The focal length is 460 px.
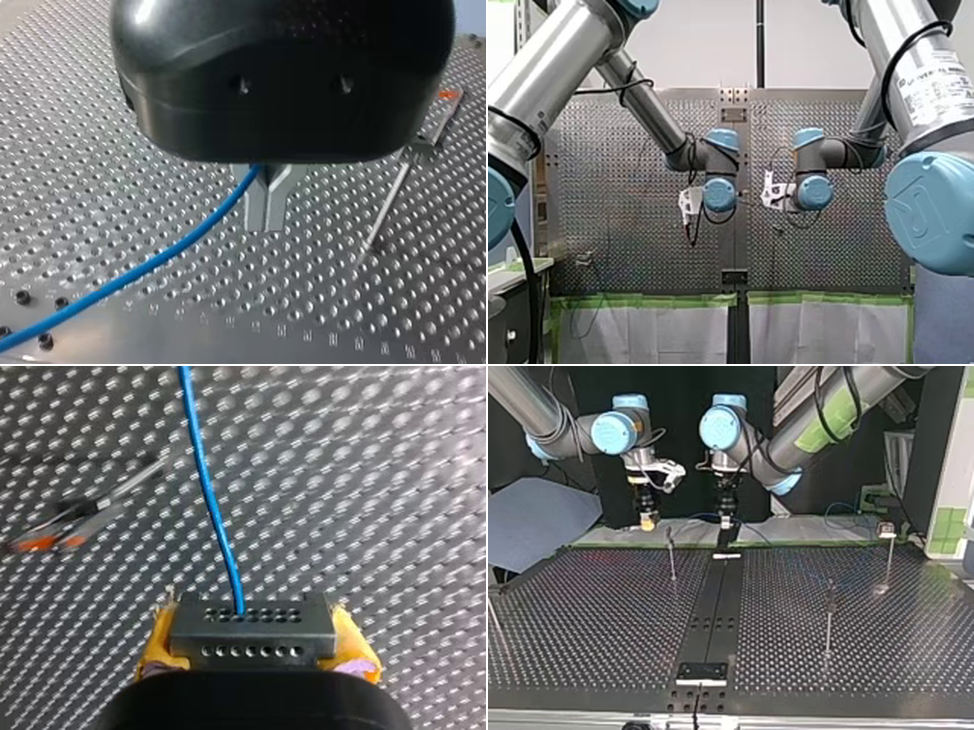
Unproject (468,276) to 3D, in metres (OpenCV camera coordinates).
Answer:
(0.203, 0.086, 0.421)

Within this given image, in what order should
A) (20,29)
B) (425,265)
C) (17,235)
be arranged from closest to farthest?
1. (17,235)
2. (425,265)
3. (20,29)

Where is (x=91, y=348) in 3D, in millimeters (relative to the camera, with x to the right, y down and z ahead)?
(-107, 118, 322)

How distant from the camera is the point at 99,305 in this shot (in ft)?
1.142

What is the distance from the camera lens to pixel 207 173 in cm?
47.9

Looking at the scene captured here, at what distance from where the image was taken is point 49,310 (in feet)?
1.114

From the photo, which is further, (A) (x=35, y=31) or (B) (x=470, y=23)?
(B) (x=470, y=23)

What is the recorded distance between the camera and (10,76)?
0.565 m

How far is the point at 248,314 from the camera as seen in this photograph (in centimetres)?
36.0

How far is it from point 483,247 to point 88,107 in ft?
1.470

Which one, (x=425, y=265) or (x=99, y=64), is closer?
(x=425, y=265)

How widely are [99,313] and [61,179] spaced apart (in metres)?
0.158

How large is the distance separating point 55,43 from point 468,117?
1.883 ft

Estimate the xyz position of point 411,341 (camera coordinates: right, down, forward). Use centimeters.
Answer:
(13.1, 12.5, 36.2)

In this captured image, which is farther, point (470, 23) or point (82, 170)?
point (470, 23)

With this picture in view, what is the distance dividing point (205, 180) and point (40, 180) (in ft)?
0.522

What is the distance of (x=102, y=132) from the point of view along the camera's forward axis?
50.7 centimetres

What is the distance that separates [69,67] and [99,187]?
23.5 cm

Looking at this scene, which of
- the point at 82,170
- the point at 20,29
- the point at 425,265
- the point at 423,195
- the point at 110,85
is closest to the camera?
the point at 425,265

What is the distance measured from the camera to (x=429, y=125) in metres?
0.607

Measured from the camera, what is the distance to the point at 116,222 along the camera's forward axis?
41.3 centimetres

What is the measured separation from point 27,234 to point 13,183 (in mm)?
70

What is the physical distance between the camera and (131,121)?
0.528m
